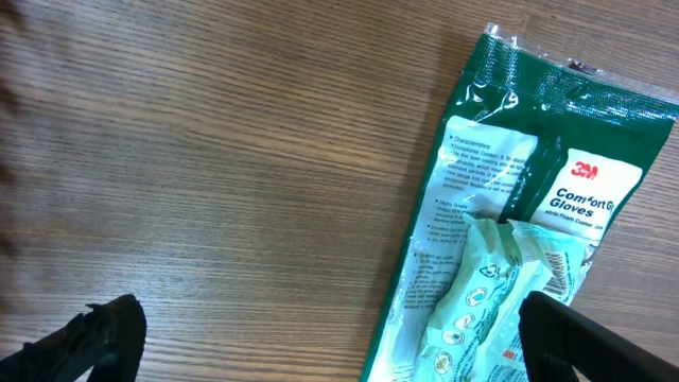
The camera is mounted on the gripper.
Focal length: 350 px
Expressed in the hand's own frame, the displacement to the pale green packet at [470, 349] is 7.7cm right, 9.9cm down and 6.9cm forward.
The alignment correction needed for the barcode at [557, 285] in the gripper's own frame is 11.8cm right and 5.5cm down.
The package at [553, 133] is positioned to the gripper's right.
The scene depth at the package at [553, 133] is 18.4cm.
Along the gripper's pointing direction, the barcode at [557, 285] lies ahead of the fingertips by 7.3cm.
